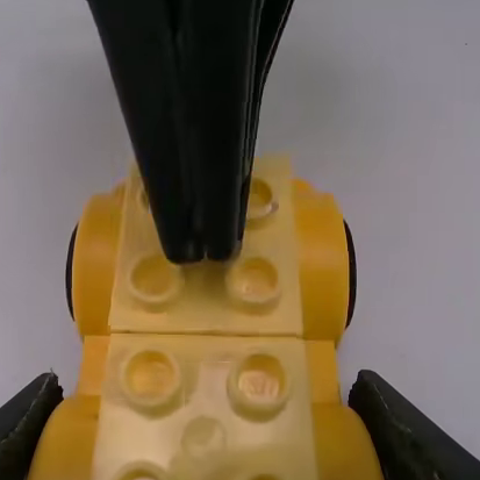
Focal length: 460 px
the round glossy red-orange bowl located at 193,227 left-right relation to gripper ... round glossy red-orange bowl not visible
pixel of the yellow rounded fenders ... 63,460
